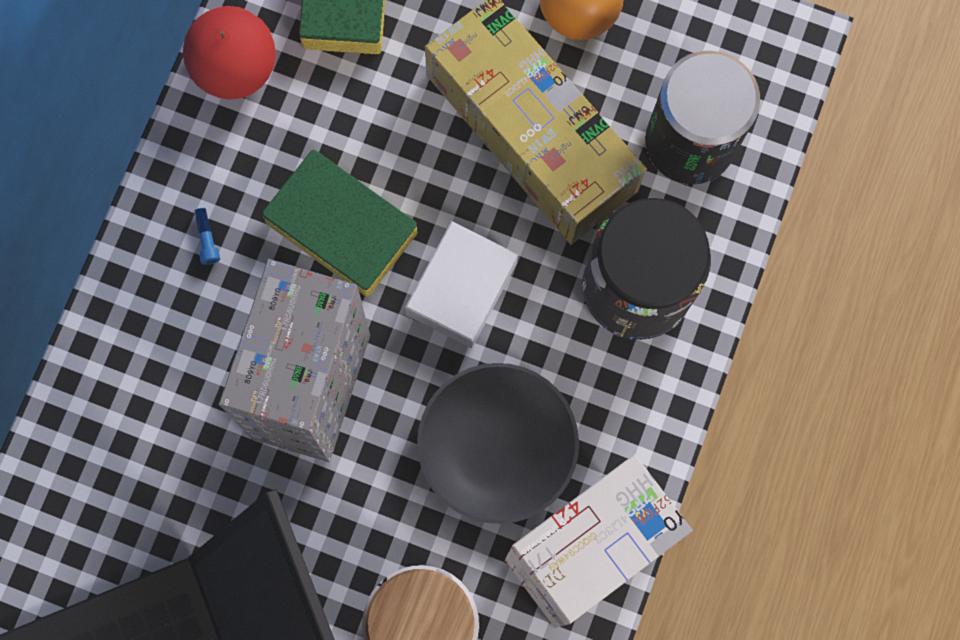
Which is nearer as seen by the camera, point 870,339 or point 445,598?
point 445,598

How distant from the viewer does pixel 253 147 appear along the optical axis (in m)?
1.288

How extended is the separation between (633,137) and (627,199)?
0.176 feet

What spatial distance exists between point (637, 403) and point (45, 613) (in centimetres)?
48.0

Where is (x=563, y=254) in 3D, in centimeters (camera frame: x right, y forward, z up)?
(6.7, 127.4, 5.2)

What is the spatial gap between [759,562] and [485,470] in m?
0.760

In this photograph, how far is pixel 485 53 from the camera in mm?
1240

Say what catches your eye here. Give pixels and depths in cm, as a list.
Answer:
- block (461, 284): 123.5 cm
- bowl (498, 443): 123.8 cm

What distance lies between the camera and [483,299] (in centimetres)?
123.3

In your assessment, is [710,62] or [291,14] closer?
[710,62]

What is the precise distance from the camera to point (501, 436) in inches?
48.78

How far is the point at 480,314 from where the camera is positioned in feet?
4.037

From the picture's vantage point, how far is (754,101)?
1.187m

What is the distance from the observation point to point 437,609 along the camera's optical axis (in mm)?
1077

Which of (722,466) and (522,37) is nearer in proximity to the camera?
(522,37)

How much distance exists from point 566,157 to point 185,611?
0.448 meters

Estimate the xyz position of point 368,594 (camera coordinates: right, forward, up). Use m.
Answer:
(-0.085, 1.216, -0.209)

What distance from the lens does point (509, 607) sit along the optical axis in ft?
3.990
